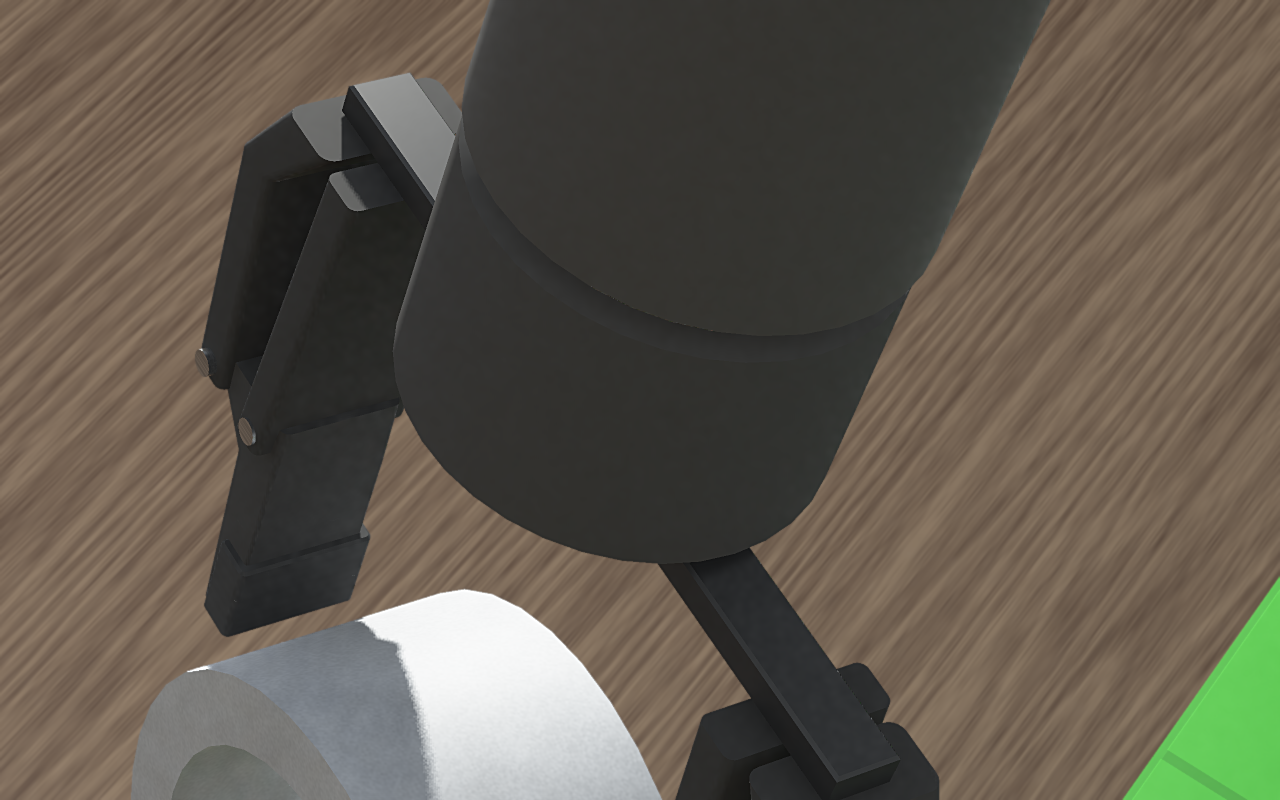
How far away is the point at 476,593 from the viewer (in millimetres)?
616

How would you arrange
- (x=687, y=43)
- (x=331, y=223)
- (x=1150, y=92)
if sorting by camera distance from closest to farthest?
(x=687, y=43) < (x=331, y=223) < (x=1150, y=92)

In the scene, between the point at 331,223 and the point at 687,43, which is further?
the point at 331,223

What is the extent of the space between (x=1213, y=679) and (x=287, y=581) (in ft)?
0.853

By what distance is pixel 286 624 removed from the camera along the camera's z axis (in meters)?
1.639

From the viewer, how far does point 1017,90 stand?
1.891 meters

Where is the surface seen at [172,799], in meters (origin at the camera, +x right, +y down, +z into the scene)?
(-0.077, 0.066, 0.620)

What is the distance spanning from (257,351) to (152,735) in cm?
7.1

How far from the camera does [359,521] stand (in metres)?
0.615

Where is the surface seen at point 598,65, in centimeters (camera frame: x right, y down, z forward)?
(-0.5, -3.9, 44.5)

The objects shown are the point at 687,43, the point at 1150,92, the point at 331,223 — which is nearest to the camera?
the point at 687,43

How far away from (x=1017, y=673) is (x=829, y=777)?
1.200 m

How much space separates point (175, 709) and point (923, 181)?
0.204 m

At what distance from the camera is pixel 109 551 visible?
164.8 cm

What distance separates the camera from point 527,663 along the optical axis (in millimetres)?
593

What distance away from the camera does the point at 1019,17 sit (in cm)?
44.2

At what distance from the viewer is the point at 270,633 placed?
5.363ft

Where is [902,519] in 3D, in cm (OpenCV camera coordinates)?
(12.0, 5.4, 172.0)

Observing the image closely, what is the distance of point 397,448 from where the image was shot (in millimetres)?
1704

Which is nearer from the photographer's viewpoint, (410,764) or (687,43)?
(687,43)

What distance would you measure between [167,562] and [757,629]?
1171mm

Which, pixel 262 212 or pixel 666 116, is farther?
pixel 262 212
